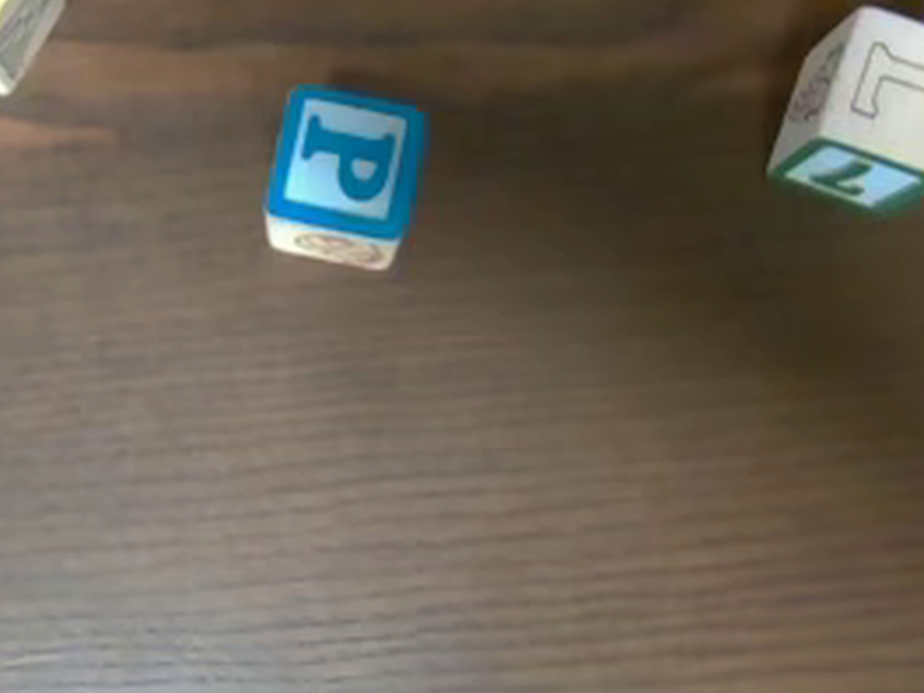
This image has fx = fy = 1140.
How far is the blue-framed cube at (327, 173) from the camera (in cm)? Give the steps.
Actual size ≈ 3.1 cm
Edges: (273, 163), (414, 191)
Apparent size = √((414 − 273)² + (191 − 163)²) = 144 px
Depth = focal length × actual size ÷ apparent size = 1140 × 3.1 ÷ 144 = 24.5 cm
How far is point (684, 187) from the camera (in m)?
0.274
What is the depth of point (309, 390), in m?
0.275
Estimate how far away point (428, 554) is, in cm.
27.4
